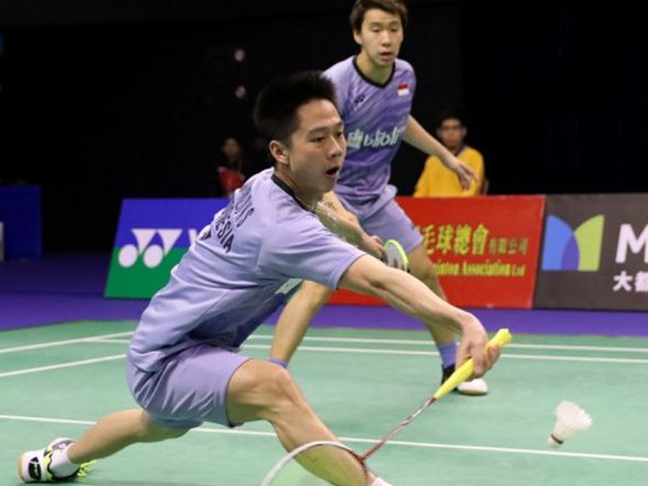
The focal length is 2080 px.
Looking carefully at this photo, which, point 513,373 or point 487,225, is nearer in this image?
point 513,373

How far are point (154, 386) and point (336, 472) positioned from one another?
1254 mm

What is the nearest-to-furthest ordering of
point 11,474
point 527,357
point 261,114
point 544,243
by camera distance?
1. point 261,114
2. point 11,474
3. point 527,357
4. point 544,243

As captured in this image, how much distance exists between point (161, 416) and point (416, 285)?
4.06 ft

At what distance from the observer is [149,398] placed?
20.2 ft

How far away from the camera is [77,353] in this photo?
12480 mm

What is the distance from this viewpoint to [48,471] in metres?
7.00

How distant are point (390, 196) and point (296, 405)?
178 inches

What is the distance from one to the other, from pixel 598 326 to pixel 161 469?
748 centimetres

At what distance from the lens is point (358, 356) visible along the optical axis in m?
12.3

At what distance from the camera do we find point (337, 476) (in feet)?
16.4

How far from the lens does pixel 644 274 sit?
15.6m

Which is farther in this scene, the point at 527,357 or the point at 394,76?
the point at 527,357

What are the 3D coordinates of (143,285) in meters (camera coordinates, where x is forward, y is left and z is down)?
(17.73, 1.54, 0.36)

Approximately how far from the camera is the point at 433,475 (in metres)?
7.17

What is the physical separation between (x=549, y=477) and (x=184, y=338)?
1.61m

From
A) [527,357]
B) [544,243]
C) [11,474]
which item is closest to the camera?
[11,474]

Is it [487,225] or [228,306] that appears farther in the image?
[487,225]

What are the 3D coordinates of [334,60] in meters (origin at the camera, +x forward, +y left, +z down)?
(26.26, -0.13, -2.30)

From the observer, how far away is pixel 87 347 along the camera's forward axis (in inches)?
507

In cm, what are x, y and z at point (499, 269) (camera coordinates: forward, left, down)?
(1640, -138, 21)

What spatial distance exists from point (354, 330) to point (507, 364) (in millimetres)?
2992

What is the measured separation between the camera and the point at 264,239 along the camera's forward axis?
569 centimetres
